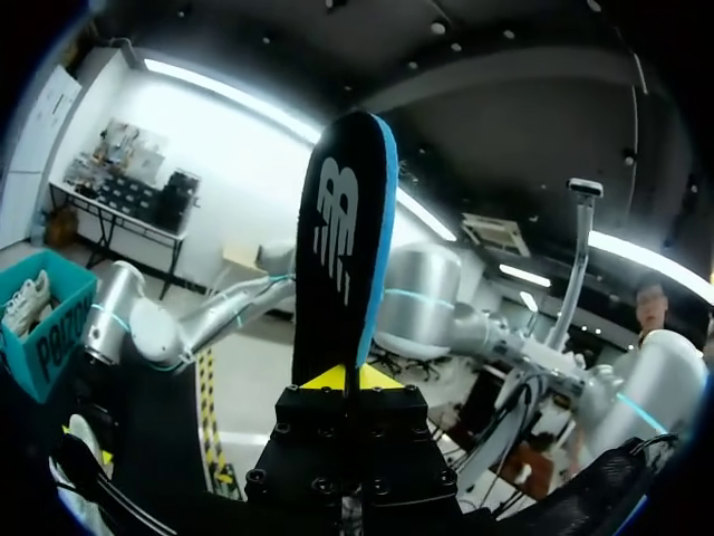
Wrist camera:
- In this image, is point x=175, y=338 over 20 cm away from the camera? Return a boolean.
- True
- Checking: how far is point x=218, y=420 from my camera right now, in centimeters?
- 112.0 cm.
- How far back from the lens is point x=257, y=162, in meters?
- 2.520 m.
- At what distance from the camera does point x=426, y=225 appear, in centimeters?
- 433.3 cm.
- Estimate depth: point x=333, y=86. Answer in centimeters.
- 239.7 cm.
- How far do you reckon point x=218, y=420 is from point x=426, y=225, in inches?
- 171.5 in.
